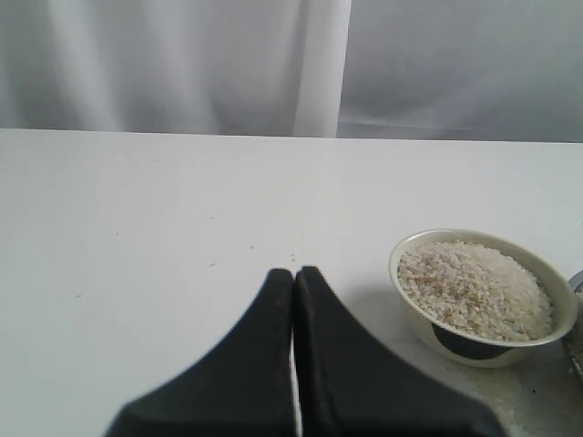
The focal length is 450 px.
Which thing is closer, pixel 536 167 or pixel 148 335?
pixel 148 335

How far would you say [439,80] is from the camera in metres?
0.697

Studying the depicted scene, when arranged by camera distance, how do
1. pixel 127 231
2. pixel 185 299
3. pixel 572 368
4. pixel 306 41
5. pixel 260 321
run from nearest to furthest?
pixel 260 321 → pixel 572 368 → pixel 185 299 → pixel 127 231 → pixel 306 41

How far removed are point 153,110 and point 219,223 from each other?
31.5cm

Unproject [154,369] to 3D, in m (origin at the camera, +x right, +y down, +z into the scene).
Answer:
(-0.095, 0.120, 0.318)

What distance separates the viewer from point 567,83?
2.305 feet

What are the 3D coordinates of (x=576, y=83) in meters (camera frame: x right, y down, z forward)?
(0.444, -0.178, 0.702)

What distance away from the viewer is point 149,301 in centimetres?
37.2

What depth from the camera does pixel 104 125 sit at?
27.74 inches

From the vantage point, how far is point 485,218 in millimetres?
486

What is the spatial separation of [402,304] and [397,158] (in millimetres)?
301

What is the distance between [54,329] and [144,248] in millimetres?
107

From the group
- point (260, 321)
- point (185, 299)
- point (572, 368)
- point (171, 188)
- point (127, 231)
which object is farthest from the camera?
point (171, 188)

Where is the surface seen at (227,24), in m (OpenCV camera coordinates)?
(-0.087, -0.242, 0.625)

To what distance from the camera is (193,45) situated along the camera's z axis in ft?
2.104

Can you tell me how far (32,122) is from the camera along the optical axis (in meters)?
0.711

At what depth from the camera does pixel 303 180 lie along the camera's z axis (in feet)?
1.796

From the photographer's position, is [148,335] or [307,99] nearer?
[148,335]

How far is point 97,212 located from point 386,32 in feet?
1.501

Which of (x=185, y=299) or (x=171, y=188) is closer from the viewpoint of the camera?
(x=185, y=299)

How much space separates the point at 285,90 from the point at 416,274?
1.351ft

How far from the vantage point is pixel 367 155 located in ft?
1.996

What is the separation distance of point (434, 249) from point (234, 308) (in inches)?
6.62
